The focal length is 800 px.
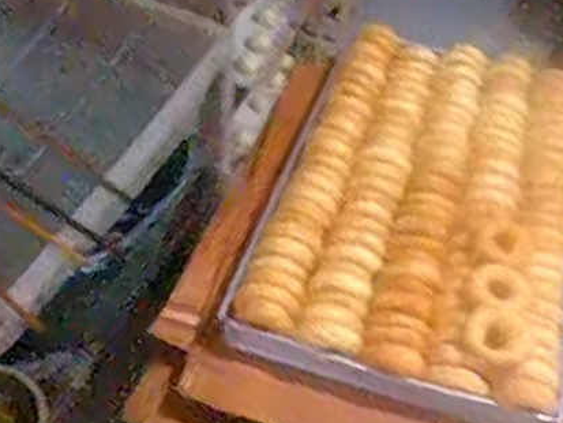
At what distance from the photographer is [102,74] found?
1.277 metres

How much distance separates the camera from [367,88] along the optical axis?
119.4 cm

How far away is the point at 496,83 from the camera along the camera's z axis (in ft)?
4.106

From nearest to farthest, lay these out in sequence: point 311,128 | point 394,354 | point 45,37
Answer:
point 394,354 < point 311,128 < point 45,37

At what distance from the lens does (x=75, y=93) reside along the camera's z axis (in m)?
1.283

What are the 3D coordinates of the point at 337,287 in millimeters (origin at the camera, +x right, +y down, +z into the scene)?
(64, 87, 914)

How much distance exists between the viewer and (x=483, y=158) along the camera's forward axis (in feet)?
3.622

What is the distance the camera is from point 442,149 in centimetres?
111.6

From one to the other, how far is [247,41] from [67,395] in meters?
0.961

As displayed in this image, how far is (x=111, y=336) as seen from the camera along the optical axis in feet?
3.116

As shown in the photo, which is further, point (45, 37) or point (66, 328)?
point (45, 37)

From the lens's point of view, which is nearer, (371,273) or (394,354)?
(394,354)

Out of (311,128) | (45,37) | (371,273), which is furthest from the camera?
(45,37)

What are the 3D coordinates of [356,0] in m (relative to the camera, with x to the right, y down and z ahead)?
(0.223, -0.629, 2.436)

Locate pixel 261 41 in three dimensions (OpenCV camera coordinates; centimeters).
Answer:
(-4.4, -35.5, 169.1)

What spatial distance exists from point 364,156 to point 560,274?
0.296 meters

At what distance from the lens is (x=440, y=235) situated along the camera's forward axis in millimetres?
1020

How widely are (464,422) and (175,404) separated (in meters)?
0.314

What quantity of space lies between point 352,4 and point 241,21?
0.912 m

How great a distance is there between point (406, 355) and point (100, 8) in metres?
0.758

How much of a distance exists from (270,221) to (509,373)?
12.70 inches

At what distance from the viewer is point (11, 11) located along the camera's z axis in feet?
4.182

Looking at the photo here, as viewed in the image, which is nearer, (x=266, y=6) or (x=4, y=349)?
(x=4, y=349)
